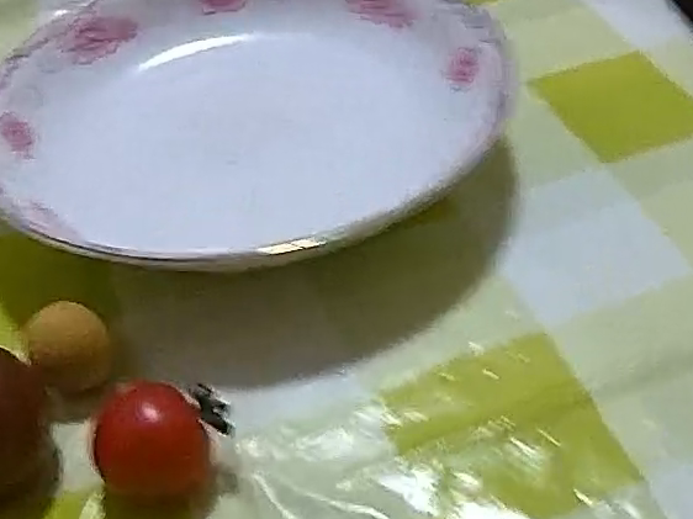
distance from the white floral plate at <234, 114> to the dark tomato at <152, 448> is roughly 16 centimetres
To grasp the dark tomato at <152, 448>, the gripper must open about 3 centimetres.
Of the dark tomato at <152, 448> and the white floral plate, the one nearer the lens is the dark tomato.
